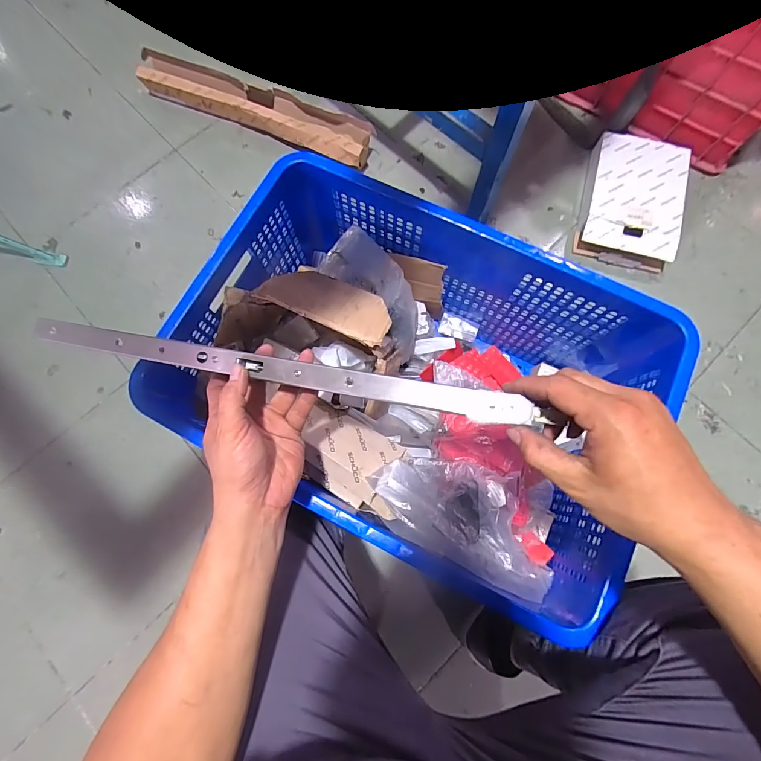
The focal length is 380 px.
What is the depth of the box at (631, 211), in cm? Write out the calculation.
Edges: (646, 137), (619, 266)
True size ≈ 29.6 cm
Size in the image = √((646 - 619)² + (266 - 137)²) = 132 px
Distance from the camera = focal length × true size / size in the image = 380 × 29.6 / 132 = 85.2 cm
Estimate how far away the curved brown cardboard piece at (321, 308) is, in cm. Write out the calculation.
Edges: (269, 279), (388, 331)
True size ≈ 17.8 cm
Size in the image = √((388 - 269)² + (331 - 279)²) = 130 px
Distance from the camera = focal length × true size / size in the image = 380 × 17.8 / 130 = 52.0 cm
